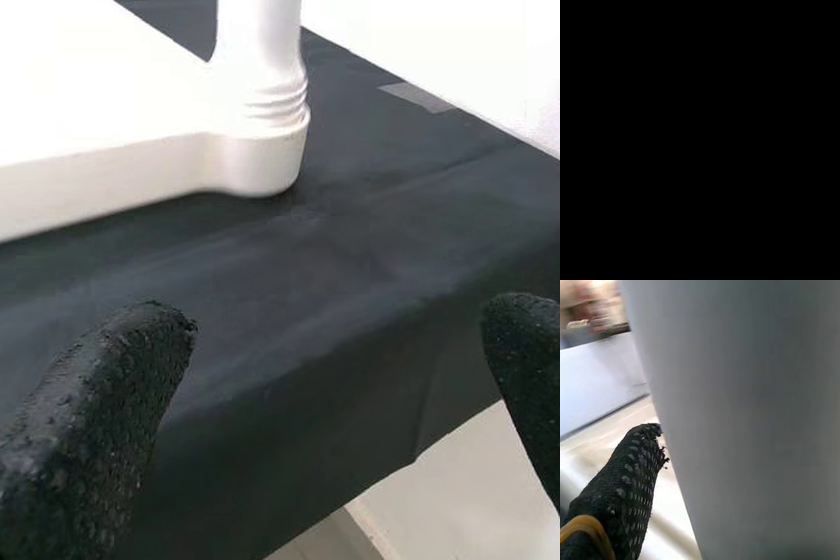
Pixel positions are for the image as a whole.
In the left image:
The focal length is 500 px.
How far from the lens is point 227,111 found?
27.7 cm

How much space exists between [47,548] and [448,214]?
28.5 centimetres

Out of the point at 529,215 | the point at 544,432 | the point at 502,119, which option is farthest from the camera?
the point at 502,119

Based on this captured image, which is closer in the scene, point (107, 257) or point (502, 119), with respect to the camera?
point (107, 257)

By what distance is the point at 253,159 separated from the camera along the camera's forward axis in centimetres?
28.2

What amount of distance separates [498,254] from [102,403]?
0.854ft

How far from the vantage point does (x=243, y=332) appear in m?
0.218

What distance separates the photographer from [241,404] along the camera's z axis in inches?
7.91

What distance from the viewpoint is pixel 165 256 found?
0.251m

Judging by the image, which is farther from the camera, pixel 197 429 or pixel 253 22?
pixel 253 22

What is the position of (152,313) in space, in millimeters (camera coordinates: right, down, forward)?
(-22, 6, 90)

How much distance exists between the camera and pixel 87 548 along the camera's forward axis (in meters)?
0.065

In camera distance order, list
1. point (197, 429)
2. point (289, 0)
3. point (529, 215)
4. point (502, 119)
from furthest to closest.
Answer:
point (502, 119) > point (529, 215) > point (289, 0) > point (197, 429)

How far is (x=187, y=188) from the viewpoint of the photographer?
0.291m

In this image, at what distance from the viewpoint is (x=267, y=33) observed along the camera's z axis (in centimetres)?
25.1

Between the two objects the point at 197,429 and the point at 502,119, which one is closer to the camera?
the point at 197,429

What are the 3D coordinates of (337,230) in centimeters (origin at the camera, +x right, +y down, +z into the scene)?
(3.2, -2.8, 27.8)

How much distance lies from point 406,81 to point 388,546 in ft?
2.206

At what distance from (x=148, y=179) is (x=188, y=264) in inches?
2.48

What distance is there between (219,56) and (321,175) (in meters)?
0.095

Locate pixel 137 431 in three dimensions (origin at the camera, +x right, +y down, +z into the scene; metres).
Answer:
(-0.022, 0.023, 0.078)

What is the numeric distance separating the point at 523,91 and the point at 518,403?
353 millimetres

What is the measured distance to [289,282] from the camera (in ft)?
0.798
